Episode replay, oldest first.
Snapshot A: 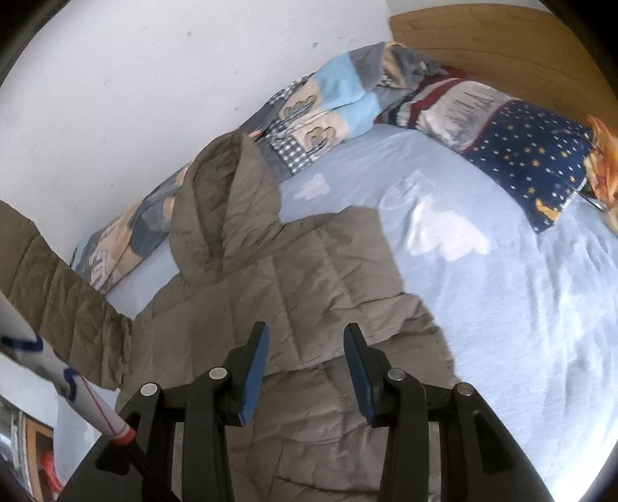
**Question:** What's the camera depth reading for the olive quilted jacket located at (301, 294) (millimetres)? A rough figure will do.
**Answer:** 269 millimeters

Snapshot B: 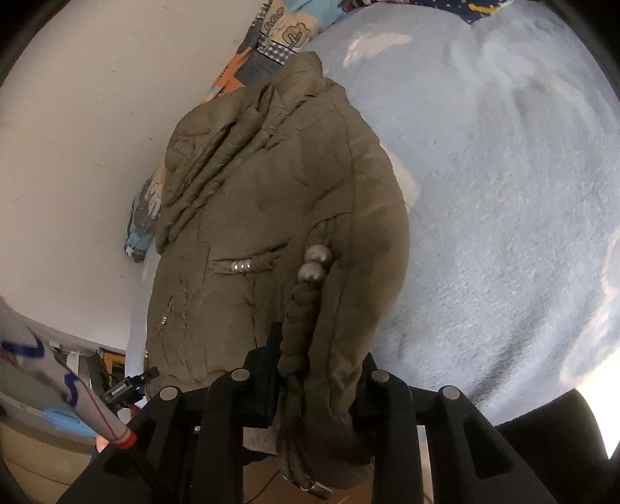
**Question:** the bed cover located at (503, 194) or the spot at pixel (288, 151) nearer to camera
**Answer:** the bed cover located at (503, 194)

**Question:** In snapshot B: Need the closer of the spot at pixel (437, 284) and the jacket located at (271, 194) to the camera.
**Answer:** the spot at pixel (437, 284)

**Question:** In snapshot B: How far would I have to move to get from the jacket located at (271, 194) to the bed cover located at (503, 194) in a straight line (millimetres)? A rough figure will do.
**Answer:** 175 millimeters

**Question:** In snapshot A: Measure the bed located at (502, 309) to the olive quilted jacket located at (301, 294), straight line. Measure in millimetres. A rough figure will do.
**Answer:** 239 millimeters

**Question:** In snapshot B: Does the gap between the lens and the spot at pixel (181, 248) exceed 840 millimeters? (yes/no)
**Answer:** no

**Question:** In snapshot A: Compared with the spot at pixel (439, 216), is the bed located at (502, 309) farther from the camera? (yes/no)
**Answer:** no

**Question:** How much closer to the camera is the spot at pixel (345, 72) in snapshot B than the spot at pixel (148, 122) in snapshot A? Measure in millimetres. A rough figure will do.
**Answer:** 487 millimeters

